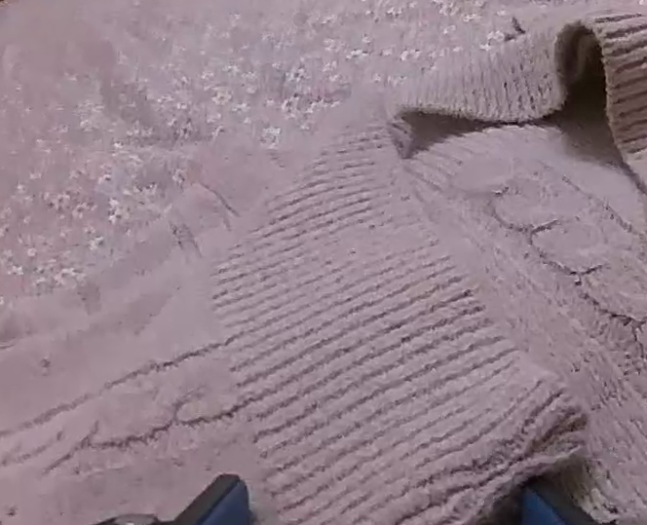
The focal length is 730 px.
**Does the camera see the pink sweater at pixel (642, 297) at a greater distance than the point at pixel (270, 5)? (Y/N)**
N.

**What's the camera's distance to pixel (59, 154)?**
453 mm or so.

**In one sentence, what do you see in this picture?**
A pinkish knitted sweater with ribbed and cable-knit sections lies on flower-patterned fabric, and the tips of my gripper show along the bottom edge.

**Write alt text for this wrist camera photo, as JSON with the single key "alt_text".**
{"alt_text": "Close-up of a pinkish cable-knit sweater with ribbed edging, lying on fabric with a small white floral print, with the gripper's tips at the bottom edge."}

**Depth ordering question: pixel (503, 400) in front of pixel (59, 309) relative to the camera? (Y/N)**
Y.

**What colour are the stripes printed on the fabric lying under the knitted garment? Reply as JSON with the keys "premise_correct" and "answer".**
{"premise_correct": false, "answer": "The fabric under the knitted garment isn't striped; it has a print of small white flowers."}

